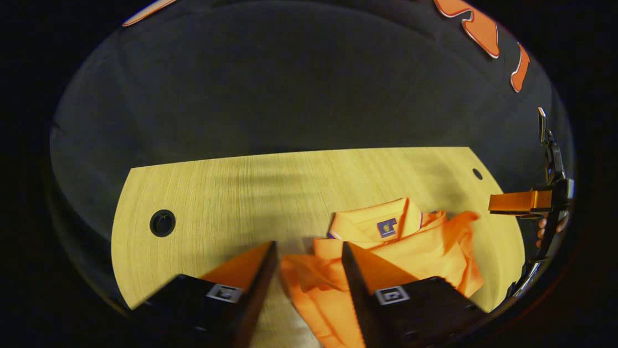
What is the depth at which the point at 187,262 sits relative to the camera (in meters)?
0.179

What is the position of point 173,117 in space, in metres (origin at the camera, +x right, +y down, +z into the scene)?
(-0.187, -0.088, 0.181)

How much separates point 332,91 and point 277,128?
105 mm

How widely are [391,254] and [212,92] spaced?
34.6cm

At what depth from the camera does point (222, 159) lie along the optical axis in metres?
0.315

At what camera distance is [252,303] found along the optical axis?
6.6 cm

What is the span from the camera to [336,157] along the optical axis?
1.157ft

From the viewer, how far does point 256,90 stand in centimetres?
18.9

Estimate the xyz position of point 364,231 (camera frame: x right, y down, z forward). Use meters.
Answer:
(0.083, 0.098, 0.245)

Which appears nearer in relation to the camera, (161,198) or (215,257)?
(215,257)

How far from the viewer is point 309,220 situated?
25.5 cm

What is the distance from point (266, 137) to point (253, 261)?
219mm

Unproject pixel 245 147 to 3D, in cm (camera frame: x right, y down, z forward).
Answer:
(-10.9, -5.2, 28.5)

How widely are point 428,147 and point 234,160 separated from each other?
0.507 meters

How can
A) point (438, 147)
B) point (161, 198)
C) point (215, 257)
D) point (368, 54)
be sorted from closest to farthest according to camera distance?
point (368, 54) < point (215, 257) < point (161, 198) < point (438, 147)

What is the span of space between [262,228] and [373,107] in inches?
10.91

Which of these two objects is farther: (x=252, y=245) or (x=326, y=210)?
(x=326, y=210)

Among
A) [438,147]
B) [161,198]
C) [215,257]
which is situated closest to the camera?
[215,257]

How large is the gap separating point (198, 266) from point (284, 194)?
0.617 feet

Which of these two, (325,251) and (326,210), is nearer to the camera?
(325,251)

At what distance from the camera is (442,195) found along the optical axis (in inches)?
12.25

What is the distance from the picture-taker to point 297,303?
167 mm

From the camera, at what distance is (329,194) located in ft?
0.954
